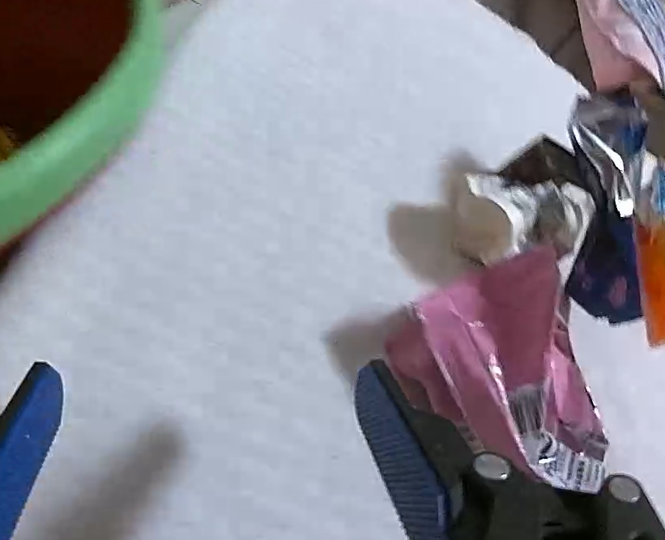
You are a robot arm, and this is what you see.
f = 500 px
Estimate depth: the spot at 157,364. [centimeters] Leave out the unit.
15.5
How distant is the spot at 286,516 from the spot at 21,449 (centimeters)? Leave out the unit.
10.4
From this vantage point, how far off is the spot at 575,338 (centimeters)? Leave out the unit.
27.3
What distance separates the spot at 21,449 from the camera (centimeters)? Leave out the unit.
7.8
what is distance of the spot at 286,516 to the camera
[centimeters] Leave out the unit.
15.7
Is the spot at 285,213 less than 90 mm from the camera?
No
